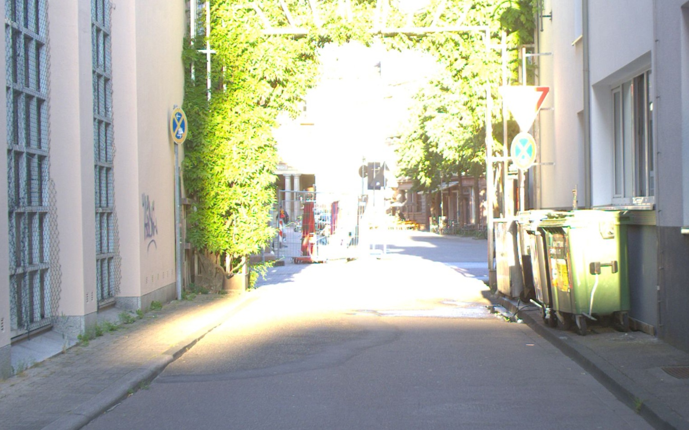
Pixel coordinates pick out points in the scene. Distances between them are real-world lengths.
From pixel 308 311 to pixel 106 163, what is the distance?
5.62m

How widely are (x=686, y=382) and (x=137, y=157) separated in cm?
1077

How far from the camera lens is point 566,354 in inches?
646

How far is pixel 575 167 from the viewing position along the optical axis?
79.4ft

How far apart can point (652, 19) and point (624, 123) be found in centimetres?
393

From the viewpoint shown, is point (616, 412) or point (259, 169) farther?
point (259, 169)

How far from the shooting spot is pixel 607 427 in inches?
430

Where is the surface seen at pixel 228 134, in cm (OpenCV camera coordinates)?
(-204, -140, 2732)

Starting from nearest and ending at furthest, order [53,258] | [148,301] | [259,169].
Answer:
[53,258]
[148,301]
[259,169]

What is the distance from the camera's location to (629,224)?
55.1 ft

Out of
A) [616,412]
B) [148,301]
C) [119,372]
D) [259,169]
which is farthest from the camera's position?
[259,169]

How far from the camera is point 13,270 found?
1314 cm

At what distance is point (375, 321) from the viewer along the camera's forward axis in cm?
2100

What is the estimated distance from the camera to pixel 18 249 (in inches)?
525

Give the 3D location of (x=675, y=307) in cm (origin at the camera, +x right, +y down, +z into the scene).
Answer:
(329, 92, 1548)

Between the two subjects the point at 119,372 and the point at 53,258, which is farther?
the point at 53,258

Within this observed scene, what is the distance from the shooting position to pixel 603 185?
2070 cm

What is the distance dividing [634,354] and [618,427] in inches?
155

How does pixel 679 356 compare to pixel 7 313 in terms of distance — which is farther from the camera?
pixel 679 356

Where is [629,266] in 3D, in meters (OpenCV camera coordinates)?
(3.06, 0.54, 16.70)

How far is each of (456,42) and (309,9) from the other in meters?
2.70

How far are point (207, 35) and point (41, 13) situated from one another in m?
11.5

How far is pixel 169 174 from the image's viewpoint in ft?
76.1
